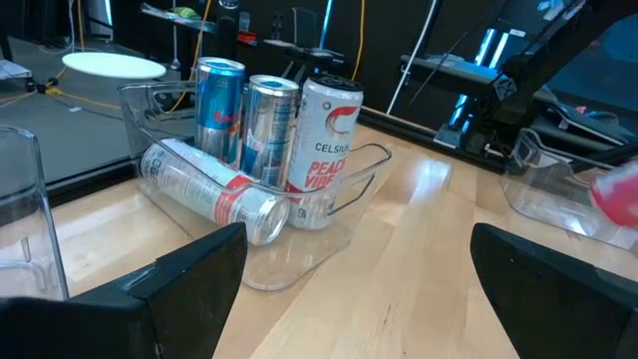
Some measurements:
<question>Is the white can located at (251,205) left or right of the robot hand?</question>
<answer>Left</answer>
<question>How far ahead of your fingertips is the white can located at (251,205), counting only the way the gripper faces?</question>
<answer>171 millimeters</answer>
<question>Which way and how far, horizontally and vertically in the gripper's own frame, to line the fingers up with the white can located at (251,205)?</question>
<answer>74 millimeters to the left, 64 millimeters down</answer>
